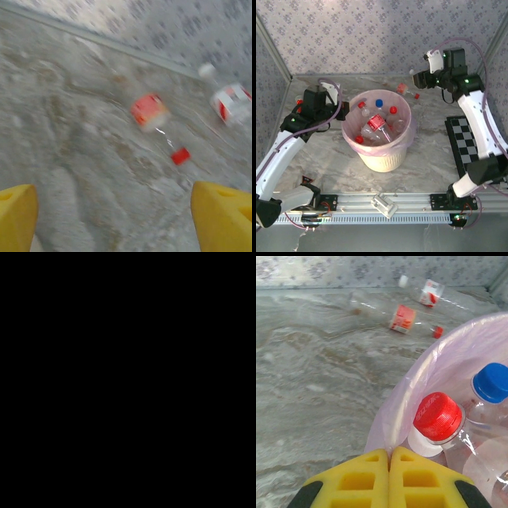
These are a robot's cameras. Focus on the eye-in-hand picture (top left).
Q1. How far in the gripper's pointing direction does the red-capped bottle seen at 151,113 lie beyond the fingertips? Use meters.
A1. ~0.303 m

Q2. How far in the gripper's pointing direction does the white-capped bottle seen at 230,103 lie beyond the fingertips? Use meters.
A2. ~0.312 m

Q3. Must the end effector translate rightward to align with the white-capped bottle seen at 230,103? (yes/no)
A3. yes

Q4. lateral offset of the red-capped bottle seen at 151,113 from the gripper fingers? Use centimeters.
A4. right: 6.9 cm

